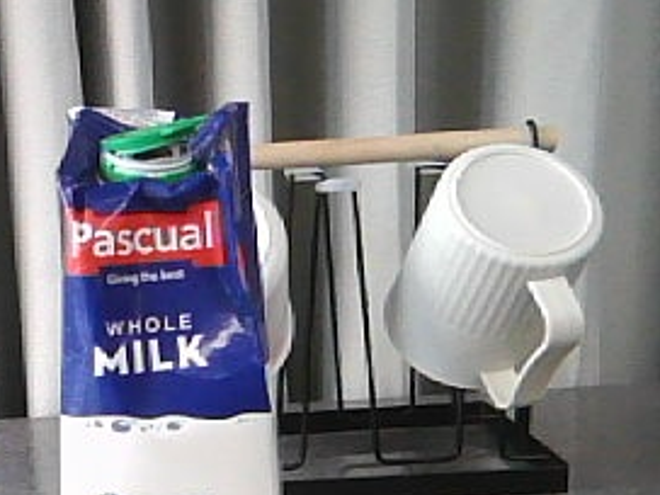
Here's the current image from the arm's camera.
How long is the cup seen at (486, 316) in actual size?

~11.8 centimetres

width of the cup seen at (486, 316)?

~8.2 centimetres

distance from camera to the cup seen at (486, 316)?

~56.1 centimetres

